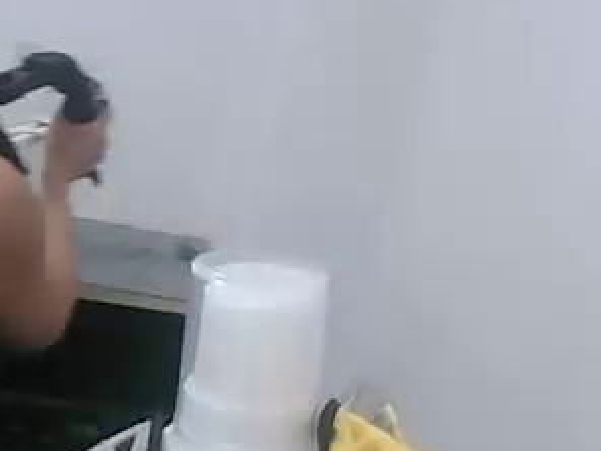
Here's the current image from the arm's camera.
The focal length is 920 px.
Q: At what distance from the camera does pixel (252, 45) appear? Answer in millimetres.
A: 2557 mm
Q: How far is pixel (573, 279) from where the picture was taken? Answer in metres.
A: 1.248 m
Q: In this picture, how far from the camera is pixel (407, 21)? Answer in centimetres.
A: 190.1 cm
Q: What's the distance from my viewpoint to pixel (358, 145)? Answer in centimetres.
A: 201.4 cm
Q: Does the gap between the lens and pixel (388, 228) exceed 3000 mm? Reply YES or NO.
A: NO
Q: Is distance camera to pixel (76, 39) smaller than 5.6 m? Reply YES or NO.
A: YES
